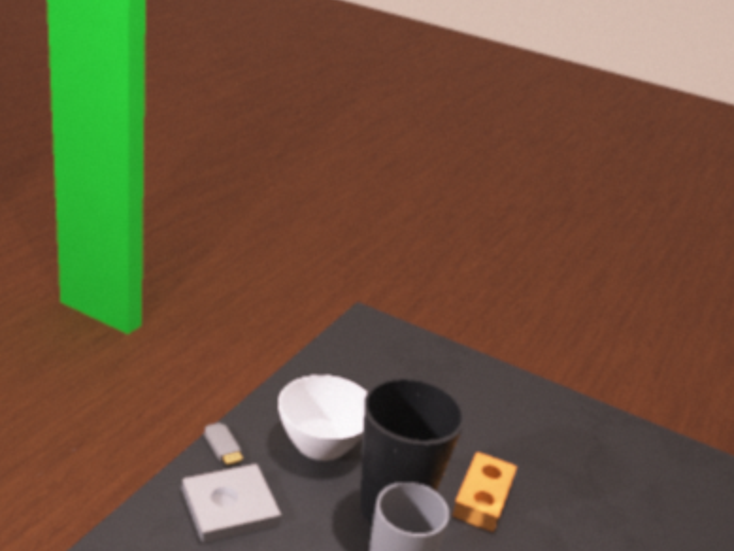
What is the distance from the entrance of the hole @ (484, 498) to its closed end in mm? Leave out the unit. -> 11
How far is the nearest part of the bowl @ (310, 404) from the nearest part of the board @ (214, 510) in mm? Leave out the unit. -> 39
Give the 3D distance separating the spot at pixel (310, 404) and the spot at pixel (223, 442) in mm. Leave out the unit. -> 90
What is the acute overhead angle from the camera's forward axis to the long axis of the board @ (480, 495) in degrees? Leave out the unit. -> 17
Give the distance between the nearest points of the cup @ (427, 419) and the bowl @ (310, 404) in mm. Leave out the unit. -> 21
